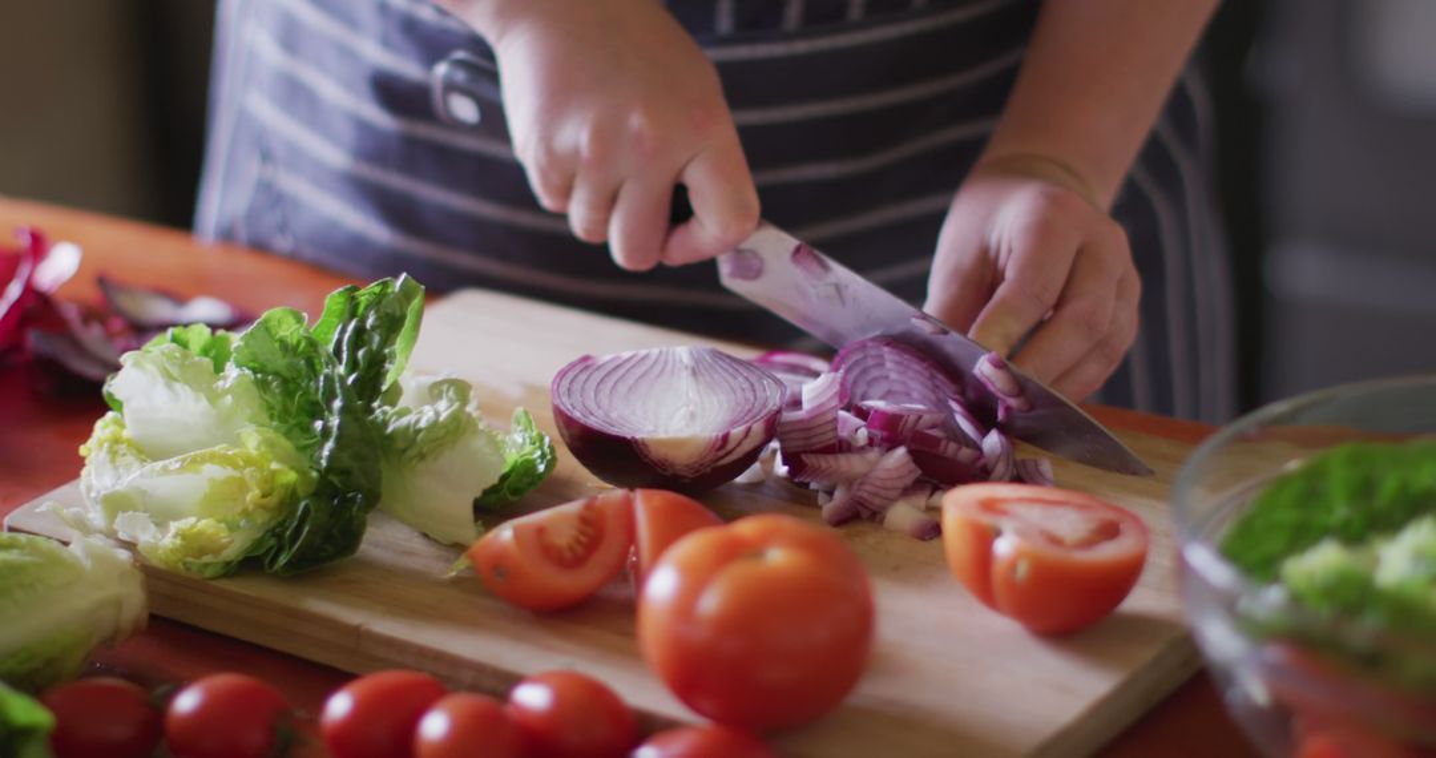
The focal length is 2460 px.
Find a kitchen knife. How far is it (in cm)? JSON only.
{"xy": [833, 299], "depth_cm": 96.5}
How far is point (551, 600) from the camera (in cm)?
82.0
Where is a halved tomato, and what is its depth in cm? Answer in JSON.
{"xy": [1043, 552], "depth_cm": 79.4}
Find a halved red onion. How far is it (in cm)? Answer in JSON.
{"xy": [665, 416], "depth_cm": 90.5}
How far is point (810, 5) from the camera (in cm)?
109.1
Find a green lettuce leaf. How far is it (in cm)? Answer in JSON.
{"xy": [333, 407], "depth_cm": 84.8}
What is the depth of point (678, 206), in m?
0.965
